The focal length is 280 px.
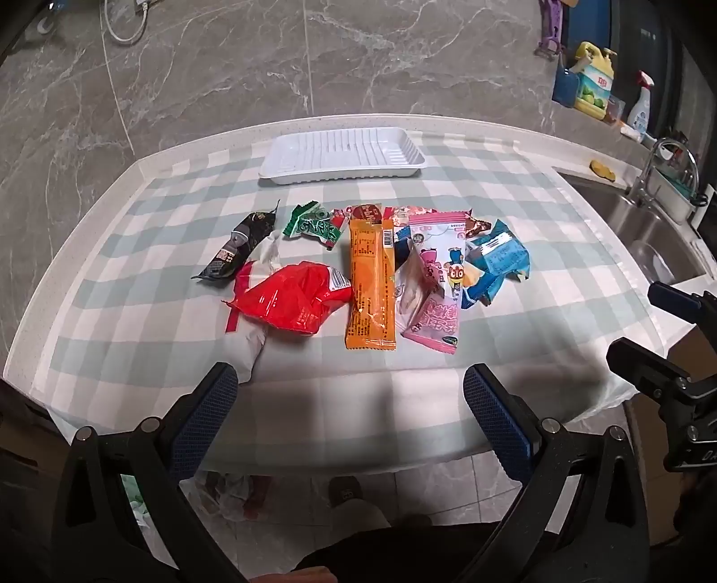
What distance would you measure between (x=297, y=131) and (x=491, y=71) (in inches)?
21.69

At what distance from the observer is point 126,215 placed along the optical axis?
1.573 ft

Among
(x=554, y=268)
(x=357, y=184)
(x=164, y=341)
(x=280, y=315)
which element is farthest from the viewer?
(x=357, y=184)

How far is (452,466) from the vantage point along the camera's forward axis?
92.5 centimetres

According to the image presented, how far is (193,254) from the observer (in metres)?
0.379

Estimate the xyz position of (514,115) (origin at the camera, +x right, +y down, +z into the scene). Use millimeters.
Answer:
(482, -508, 601)

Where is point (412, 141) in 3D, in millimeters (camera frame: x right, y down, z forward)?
(137, -325, 546)

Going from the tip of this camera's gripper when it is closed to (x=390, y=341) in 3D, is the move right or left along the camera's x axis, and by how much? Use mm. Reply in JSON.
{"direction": "right", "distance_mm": 41}

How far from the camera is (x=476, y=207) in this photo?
440mm

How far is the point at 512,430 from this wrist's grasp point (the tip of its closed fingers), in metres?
0.082

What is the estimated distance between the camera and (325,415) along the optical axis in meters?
0.230

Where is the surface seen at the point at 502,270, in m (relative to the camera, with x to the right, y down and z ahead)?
(0.176, -0.020, 0.291)

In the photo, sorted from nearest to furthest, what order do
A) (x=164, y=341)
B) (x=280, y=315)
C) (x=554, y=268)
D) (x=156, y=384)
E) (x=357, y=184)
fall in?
(x=280, y=315), (x=156, y=384), (x=164, y=341), (x=554, y=268), (x=357, y=184)

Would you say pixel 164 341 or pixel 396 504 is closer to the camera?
pixel 164 341

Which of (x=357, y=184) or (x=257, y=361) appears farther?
(x=357, y=184)

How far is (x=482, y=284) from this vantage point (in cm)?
28.2

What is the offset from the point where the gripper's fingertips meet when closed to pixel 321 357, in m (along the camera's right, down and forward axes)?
(-0.029, 0.036, 0.143)

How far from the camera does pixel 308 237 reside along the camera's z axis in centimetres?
39.1

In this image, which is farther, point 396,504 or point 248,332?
point 396,504

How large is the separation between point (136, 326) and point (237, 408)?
0.681 feet

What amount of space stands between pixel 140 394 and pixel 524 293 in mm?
493

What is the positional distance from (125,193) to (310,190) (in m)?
0.521

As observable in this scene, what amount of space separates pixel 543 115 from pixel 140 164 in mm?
1223

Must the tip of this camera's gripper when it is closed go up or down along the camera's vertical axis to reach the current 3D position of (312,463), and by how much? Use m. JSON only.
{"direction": "down", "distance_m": 0.119}

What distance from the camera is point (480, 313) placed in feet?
0.987

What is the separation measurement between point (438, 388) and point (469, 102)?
0.725 metres

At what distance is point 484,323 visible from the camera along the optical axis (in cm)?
29.3
